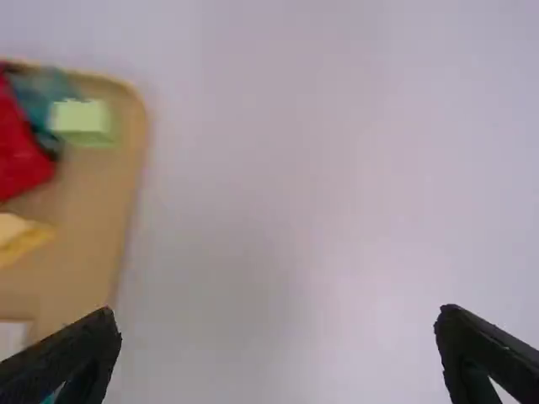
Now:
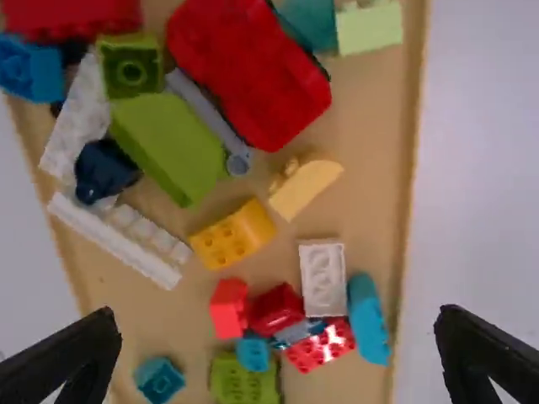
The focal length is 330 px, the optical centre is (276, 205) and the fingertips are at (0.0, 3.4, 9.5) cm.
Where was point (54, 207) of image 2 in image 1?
out of view
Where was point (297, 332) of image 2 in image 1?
out of view
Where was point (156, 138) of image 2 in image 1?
out of view
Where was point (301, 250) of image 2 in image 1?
out of view
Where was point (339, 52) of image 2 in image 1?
[56, 131]
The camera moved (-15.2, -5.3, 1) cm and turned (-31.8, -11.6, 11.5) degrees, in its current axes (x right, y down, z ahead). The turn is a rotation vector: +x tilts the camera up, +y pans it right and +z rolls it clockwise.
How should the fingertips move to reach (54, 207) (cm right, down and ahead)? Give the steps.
Same point in image 1: out of view, so can't triangulate
Depth ≈ 21.0 cm
Right of the camera ≈ -14.3 cm
Down from the camera ≈ 0.1 cm
Offset = (right, down, depth) − fingertips = (-14.3, 0.1, 21.0) − (0.0, 3.4, 9.5) = (-14.3, -3.3, 11.5) cm
Is that point where the fingertips would close? no
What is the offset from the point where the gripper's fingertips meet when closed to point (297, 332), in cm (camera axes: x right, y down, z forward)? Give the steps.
Same point in image 1: out of view, so can't triangulate
Depth ≈ 26.4 cm
Right of the camera = (x − centre x) × depth / focal length = (297 − 276) × 26.4 / 330 = 1.7 cm
Down from the camera = (y − centre y) × depth / focal length = (332 − 205) × 26.4 / 330 = 10.2 cm
Offset = (right, down, depth) − fingertips = (1.7, 10.2, 26.4) − (0.0, 3.4, 9.5) = (1.7, 6.8, 16.9) cm
Is that point where the fingertips would close? no
